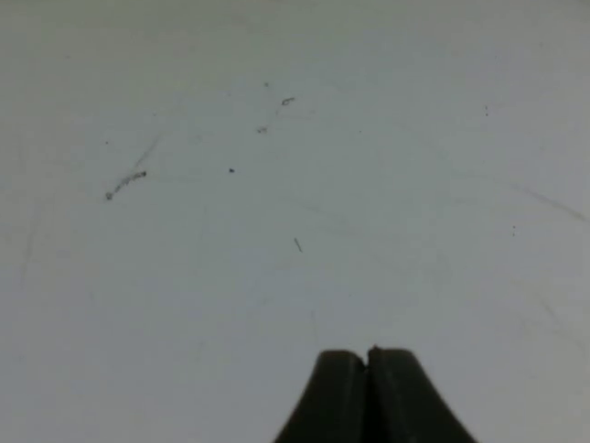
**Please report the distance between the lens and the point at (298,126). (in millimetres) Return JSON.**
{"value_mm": 299}

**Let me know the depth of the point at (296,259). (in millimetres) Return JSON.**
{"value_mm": 293}

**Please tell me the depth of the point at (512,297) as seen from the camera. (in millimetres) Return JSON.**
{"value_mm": 277}

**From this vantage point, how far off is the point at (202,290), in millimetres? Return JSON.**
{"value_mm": 299}

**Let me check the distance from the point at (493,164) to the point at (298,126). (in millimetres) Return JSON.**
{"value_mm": 71}

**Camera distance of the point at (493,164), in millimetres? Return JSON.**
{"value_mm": 283}

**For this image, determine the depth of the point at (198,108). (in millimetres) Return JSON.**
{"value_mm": 308}

